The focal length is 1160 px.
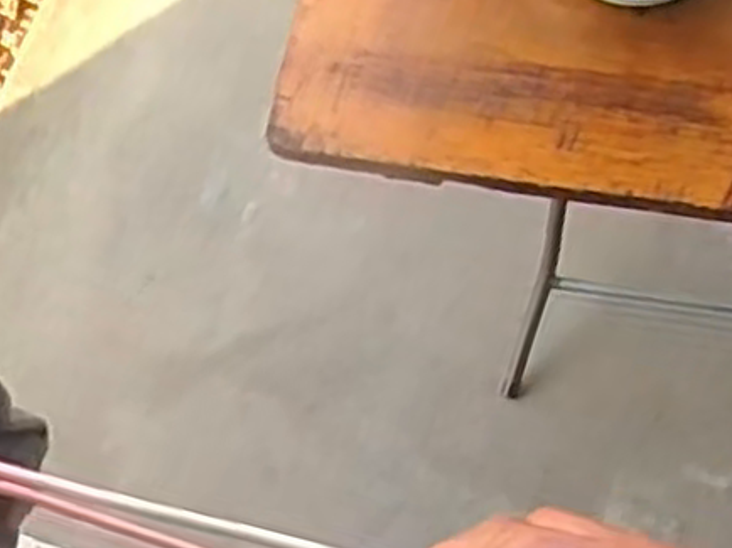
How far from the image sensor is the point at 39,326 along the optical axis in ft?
5.326

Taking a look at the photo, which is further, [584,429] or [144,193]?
[144,193]

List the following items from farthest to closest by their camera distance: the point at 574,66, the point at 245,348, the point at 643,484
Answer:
the point at 245,348 > the point at 643,484 > the point at 574,66

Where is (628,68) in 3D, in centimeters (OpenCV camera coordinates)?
(23.8, -18.6, 105.0)

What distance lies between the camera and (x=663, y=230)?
1.575 m

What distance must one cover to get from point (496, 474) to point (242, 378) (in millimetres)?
362

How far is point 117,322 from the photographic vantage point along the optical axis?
161.6 centimetres

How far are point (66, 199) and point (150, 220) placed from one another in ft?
0.456

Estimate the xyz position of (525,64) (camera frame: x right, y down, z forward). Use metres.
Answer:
(0.146, -0.191, 1.063)

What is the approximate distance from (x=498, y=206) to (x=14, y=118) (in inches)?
29.64

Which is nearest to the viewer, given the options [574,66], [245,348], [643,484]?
[574,66]

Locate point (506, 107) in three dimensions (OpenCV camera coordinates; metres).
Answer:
(0.127, -0.150, 1.047)

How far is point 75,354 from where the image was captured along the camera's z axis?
1607 mm

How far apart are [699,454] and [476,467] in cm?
27.6

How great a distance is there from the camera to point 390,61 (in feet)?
3.544

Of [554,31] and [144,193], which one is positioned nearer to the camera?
[554,31]

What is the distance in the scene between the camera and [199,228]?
5.390 ft

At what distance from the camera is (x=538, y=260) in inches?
58.07

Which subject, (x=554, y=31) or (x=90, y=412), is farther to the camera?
(x=90, y=412)

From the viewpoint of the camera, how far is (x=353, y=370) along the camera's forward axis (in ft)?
4.961

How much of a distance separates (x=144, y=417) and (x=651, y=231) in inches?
28.96

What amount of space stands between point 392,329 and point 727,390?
435mm

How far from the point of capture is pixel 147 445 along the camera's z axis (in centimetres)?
155.9
